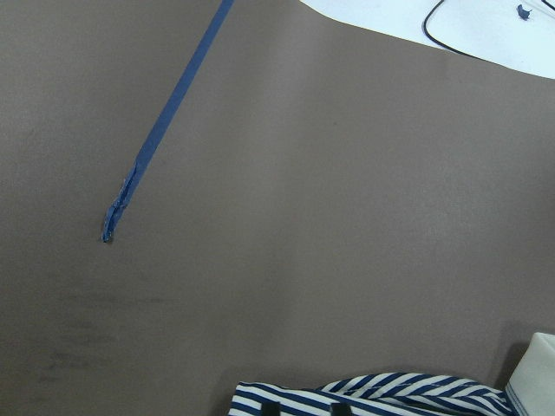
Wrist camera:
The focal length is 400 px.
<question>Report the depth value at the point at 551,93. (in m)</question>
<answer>0.350 metres</answer>
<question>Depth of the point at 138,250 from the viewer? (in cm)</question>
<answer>24.9 centimetres</answer>
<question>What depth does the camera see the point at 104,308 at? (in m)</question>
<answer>0.231 metres</answer>
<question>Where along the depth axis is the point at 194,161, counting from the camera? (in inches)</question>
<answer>11.1 inches</answer>
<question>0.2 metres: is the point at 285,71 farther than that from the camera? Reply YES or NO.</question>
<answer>YES</answer>
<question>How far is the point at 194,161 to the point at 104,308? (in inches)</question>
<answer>4.4 inches</answer>
